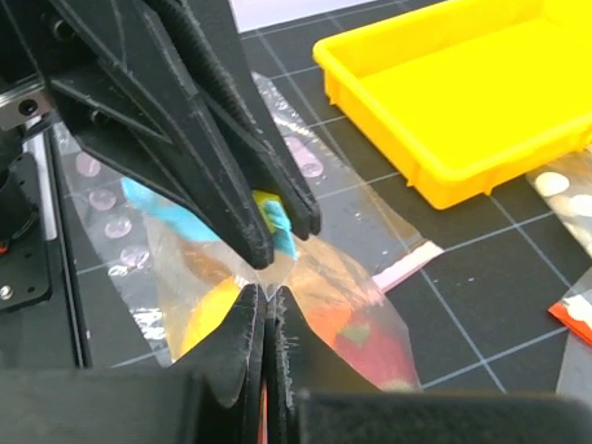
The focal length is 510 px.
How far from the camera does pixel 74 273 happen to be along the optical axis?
451 mm

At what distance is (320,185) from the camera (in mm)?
514

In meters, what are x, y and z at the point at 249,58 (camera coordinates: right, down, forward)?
(-0.061, -0.212, 0.666)

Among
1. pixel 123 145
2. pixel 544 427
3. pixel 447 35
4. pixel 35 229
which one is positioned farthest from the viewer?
pixel 447 35

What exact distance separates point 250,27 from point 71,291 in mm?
481

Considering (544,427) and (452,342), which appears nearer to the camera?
(544,427)

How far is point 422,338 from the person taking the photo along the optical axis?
0.41m

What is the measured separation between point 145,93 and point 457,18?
613 millimetres

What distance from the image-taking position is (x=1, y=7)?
0.439 ft

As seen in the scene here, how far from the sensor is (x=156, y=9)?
4.85 inches

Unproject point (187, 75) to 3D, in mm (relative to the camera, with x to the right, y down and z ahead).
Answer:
(-26, -34, 119)

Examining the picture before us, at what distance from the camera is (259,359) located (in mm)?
93

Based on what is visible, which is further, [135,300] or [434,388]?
[135,300]

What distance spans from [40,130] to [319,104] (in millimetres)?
311

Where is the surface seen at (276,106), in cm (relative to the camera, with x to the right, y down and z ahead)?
(-2.3, -13.3, 59.1)

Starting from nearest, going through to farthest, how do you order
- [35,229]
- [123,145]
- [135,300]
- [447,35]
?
[123,145], [135,300], [35,229], [447,35]

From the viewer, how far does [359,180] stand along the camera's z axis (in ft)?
1.70

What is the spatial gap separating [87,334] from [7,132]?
17.4 cm

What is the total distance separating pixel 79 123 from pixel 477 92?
0.54 m

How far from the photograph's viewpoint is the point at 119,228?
1.582 feet

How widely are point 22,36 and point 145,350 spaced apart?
0.32 meters

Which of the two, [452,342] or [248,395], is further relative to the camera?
[452,342]

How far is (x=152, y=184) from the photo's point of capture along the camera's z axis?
15.1cm
